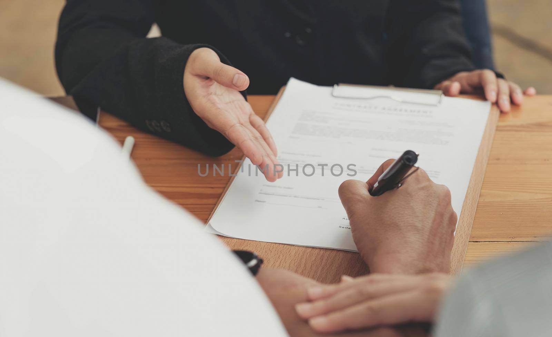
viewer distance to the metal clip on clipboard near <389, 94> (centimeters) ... 75.6
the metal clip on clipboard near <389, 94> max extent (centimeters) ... 12.1
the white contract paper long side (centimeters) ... 29.6
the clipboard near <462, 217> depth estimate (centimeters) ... 59.1
